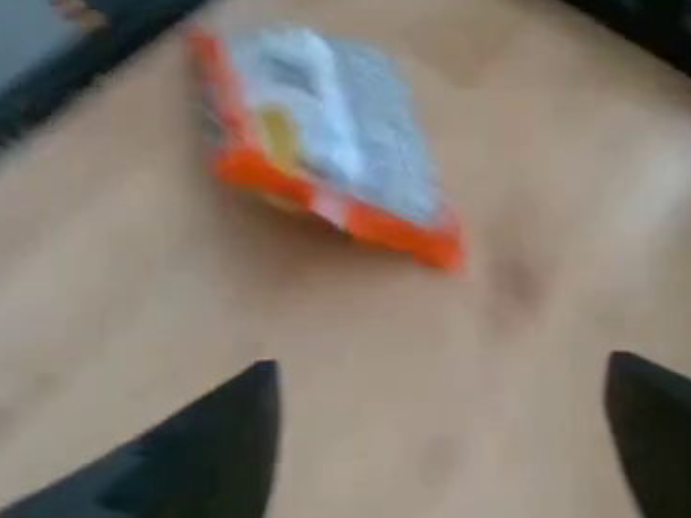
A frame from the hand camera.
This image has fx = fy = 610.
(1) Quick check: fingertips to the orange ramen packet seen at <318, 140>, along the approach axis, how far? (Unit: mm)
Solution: 166 mm more.
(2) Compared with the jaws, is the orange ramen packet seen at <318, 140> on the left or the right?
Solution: I'm going with left.
